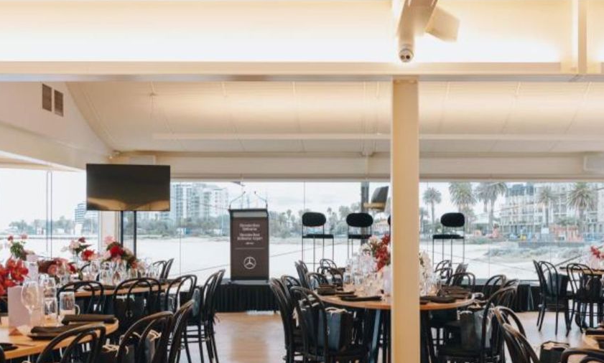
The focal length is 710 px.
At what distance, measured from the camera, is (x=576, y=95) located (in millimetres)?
10469

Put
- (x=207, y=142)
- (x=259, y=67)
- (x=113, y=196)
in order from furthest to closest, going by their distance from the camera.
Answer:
(x=207, y=142)
(x=113, y=196)
(x=259, y=67)

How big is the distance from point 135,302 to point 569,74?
486cm

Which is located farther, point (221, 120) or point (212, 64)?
point (221, 120)

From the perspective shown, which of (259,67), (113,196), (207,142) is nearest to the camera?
(259,67)

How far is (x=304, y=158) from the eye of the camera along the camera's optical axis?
12879 mm

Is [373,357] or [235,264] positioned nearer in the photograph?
[373,357]

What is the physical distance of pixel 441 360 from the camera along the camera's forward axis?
18.1ft

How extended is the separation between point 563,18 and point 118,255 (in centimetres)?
565

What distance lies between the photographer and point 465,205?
13.2 m

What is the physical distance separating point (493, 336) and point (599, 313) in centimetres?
488

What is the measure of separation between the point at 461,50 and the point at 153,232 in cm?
919

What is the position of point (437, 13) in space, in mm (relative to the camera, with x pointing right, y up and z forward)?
(888, 1099, 4681)

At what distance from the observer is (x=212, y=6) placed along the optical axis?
5041 millimetres

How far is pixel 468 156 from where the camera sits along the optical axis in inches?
502

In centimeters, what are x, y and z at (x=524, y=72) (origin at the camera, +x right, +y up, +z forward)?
(153, 75, 486)

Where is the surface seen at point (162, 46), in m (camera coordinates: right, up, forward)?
(-0.98, 0.95, 5.06)

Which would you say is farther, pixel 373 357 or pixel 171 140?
pixel 171 140

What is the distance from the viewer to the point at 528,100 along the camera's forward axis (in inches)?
414

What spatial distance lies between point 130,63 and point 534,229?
33.0ft

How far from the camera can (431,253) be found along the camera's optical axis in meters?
13.0

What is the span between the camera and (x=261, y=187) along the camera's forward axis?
1313 cm

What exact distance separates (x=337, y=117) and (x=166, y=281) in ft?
14.4
